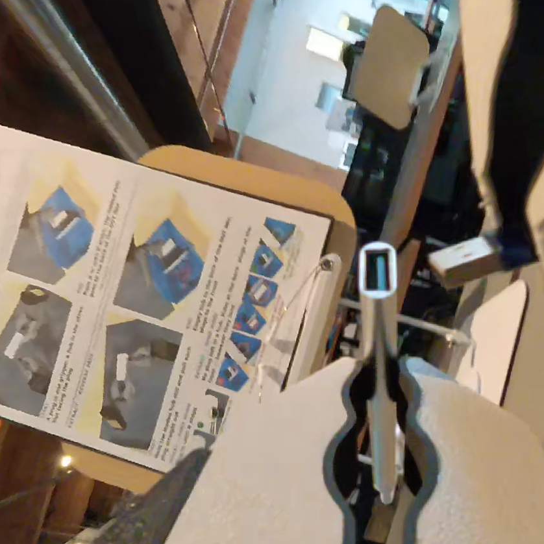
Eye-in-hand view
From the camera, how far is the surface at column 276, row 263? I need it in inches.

about 20.9 in

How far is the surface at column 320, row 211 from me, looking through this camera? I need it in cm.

about 53.1 cm

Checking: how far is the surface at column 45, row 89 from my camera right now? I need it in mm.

about 4823 mm

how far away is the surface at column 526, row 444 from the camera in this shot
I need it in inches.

about 3.3 in

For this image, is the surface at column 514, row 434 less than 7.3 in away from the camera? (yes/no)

yes

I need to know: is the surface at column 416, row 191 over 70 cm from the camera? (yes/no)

yes

